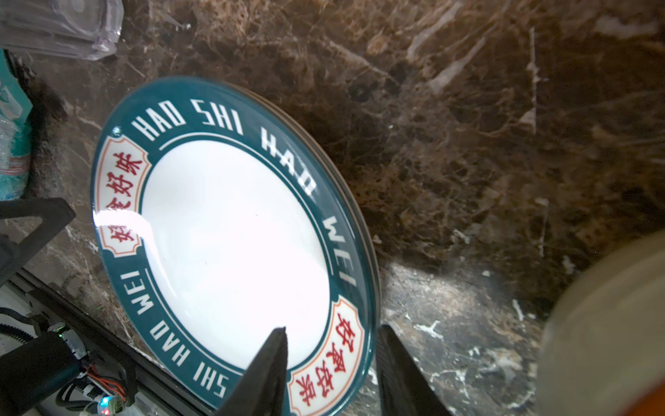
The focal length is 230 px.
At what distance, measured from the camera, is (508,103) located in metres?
0.090

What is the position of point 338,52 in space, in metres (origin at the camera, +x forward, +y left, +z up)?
(0.108, -0.003, 0.067)

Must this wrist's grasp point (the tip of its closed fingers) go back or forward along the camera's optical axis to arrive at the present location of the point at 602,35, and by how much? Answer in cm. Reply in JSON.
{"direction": "back", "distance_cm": 1.7}

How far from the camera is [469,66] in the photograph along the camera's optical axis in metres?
0.092

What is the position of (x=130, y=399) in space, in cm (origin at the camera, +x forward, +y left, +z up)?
(27.1, 23.7, -21.1)

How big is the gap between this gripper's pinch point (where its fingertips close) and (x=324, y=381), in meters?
0.054

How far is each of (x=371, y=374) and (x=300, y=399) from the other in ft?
0.149

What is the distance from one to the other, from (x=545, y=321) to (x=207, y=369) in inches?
8.25

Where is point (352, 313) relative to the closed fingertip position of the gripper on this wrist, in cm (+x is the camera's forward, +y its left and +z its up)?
(1.7, -1.0, 0.3)

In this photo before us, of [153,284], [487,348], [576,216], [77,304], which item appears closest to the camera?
[576,216]

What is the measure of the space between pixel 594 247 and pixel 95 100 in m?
0.311

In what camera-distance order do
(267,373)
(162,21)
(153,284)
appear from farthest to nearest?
(153,284) > (162,21) > (267,373)

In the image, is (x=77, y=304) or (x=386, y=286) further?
(x=77, y=304)

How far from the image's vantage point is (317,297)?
5.05 inches

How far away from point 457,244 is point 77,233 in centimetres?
34.9

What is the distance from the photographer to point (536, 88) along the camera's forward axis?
0.283ft

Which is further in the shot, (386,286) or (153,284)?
(153,284)

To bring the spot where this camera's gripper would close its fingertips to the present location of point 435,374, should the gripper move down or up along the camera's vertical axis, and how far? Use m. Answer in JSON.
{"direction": "down", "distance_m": 0.038}

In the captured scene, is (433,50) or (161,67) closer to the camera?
(433,50)

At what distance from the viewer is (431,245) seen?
11.4 cm

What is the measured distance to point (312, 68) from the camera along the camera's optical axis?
0.114 metres

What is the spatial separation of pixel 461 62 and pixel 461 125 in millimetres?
22

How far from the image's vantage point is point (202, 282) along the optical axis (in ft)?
0.540

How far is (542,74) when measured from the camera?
0.278 ft

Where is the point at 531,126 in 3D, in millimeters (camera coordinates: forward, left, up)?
(90, -77, 29)

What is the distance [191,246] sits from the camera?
0.522ft
